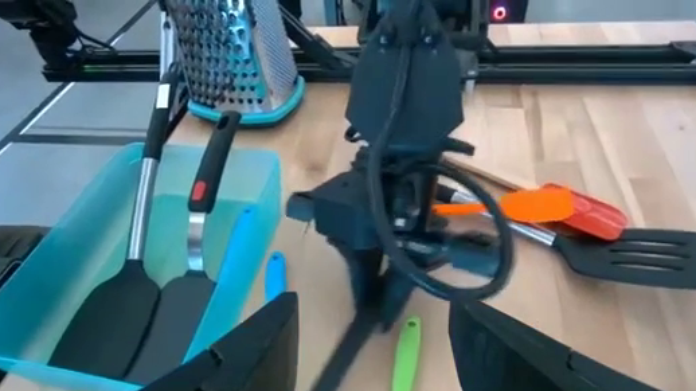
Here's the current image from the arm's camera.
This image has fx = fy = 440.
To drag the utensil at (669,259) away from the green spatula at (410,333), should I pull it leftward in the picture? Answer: no
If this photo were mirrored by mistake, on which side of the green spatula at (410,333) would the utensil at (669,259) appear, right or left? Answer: left
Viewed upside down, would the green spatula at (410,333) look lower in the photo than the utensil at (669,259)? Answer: no
